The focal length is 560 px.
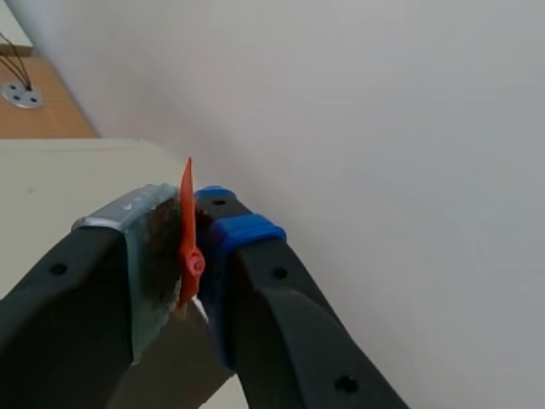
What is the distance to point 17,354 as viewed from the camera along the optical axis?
69 millimetres

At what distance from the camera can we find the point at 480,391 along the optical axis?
62.4 centimetres

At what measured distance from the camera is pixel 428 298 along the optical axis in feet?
2.12

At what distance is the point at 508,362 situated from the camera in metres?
0.60

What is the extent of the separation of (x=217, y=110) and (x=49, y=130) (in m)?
0.33

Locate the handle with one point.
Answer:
(191, 240)

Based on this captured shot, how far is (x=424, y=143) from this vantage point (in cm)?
62.3

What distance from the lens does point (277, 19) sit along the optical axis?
716 millimetres

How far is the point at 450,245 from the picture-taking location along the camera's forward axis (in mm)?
623

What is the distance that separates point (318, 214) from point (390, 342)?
180mm

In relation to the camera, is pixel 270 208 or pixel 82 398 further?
pixel 270 208

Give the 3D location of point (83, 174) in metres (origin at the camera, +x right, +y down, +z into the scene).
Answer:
(-0.198, -0.031, 0.574)

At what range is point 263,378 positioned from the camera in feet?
0.28

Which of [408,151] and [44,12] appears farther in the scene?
[44,12]

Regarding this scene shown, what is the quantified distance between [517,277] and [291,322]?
56.6 cm

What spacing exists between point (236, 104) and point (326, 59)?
16.0 cm

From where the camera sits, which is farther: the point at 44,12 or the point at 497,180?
the point at 44,12

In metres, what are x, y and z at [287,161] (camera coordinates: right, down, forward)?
(0.019, -0.057, 0.744)
